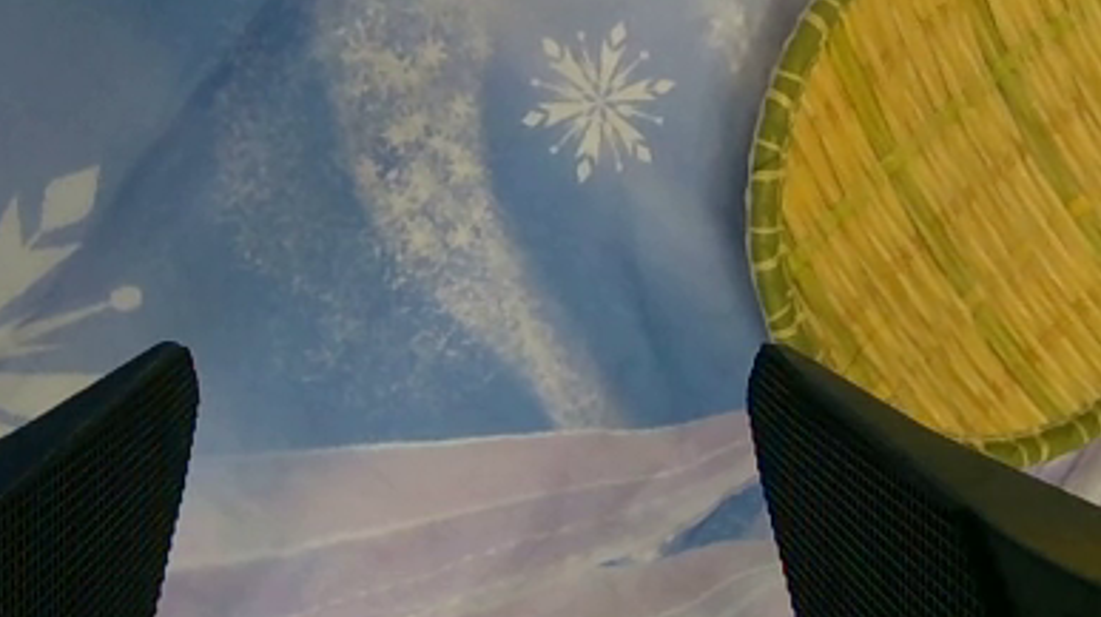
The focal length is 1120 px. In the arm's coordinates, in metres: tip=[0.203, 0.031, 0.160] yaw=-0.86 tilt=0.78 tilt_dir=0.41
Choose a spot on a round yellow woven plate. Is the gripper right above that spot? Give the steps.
Round yellow woven plate: at (1008, 146)
Spot straight below the gripper: (318, 232)
Error right in the picture ≈ 0.205 m
Error up in the picture ≈ 0.019 m
Picture right, in the arm's axes = (cos(yaw), sin(yaw)) = (cos(-0.86), sin(-0.86)) = (0.652, -0.758)
Picture up, in the arm's axes = (-sin(yaw), cos(yaw)) = (0.758, 0.652)
Move = error right · picture right + error up · picture up = 0.205 · (0.652, -0.758) + 0.019 · (0.758, 0.652) = (0.148, -0.143) m
Goal = tip + move = (0.203, 0.031) + (0.148, -0.143) = (0.351, -0.112) m
Length of the move = √(0.148² + (-0.143)²) = 0.206 m
Lined up (within 0.02 m)? 0.206 ≥ 0.02, so no
